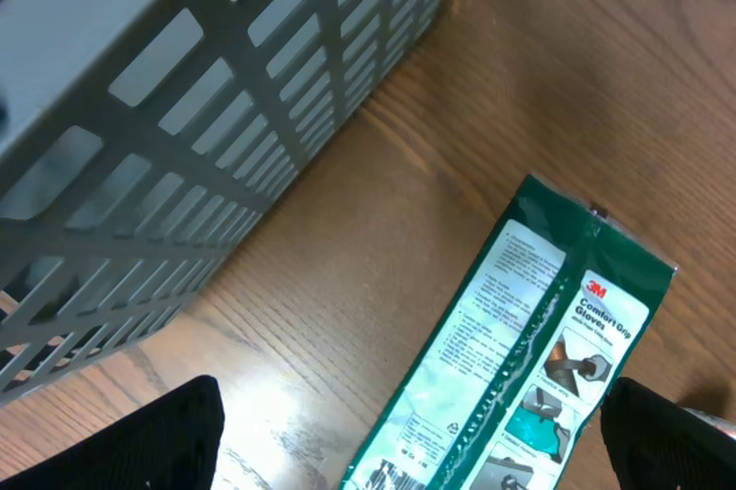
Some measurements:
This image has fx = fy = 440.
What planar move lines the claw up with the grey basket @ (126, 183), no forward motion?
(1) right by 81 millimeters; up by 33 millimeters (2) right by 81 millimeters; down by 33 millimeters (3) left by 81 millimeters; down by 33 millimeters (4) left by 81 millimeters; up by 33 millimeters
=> 4
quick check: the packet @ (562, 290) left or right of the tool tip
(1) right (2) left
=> 1
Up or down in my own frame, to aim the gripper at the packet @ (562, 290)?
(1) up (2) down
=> 2
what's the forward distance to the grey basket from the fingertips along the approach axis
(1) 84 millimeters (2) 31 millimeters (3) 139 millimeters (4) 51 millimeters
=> 4
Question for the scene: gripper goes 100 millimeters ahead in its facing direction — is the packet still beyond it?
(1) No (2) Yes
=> 2
